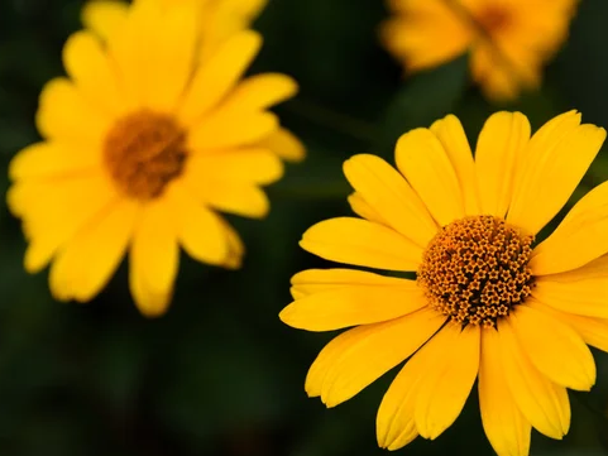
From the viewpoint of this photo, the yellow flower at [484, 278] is 21 centimetres away.
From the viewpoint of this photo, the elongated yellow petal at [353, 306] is 21 centimetres away.
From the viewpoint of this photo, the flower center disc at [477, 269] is 22 centimetres away.
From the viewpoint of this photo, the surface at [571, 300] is 20 centimetres away.
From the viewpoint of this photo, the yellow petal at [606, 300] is 20 centimetres away.
